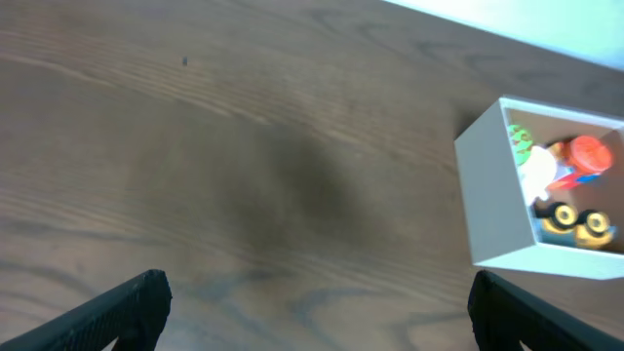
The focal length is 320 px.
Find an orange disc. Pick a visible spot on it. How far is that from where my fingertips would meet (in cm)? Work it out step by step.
Where the fingertips would meet: pixel (311, 288), depth ≈ 9.5 cm
Orange disc: pixel (590, 154), depth ≈ 39.9 cm
Ahead = object depth - fingertip depth = 39.9 - 9.5 = 30.4 cm
Right of the fingertips ≈ 35.2 cm
Down from the fingertips ≈ -6.1 cm
Distance = √(ahead² + right² + down²) = √(30.4² + 35.2² + (-6.1)²) = 46.9 cm
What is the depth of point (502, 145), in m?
0.361
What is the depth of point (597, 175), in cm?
41.2
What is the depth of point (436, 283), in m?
0.370
